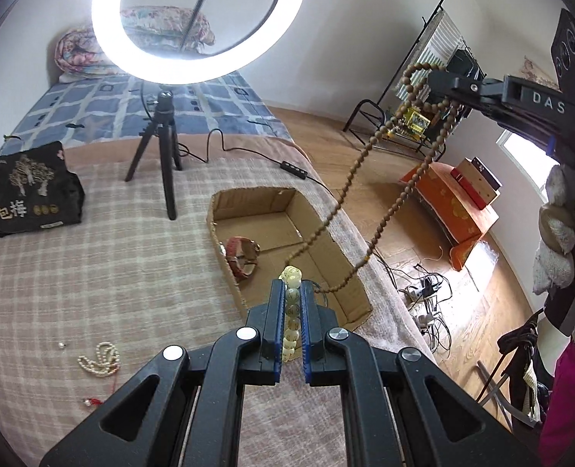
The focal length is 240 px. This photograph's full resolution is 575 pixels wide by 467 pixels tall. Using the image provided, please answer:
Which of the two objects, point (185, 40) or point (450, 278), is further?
point (450, 278)

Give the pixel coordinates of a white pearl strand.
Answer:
(102, 359)

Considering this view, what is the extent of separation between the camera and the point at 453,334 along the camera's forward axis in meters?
0.889

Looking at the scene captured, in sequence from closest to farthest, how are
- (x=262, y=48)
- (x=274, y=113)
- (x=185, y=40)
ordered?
(x=185, y=40) < (x=262, y=48) < (x=274, y=113)

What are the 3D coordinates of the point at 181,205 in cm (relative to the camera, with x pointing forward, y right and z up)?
(38.5, -18.6, 4.9)

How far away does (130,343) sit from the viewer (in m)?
0.220

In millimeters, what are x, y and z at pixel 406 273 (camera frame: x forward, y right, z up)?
(1035, 579, -196)

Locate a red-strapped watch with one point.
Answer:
(242,255)

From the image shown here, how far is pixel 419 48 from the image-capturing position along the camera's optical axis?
1169mm

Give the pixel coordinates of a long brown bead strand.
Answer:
(341, 200)

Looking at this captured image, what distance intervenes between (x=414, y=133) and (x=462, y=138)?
94.4 cm

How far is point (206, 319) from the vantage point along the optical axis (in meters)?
0.285

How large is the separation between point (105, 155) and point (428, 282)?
4.386 feet

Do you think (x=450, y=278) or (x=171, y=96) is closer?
(x=171, y=96)

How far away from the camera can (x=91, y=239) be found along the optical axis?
0.273 metres

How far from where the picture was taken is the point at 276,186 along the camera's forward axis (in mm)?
514

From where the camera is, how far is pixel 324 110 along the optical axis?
191.0 cm

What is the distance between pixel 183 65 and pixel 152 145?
0.285 metres

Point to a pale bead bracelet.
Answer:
[292,311]

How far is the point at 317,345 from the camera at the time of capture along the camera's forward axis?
0.251 ft

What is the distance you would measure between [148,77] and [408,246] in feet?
4.294
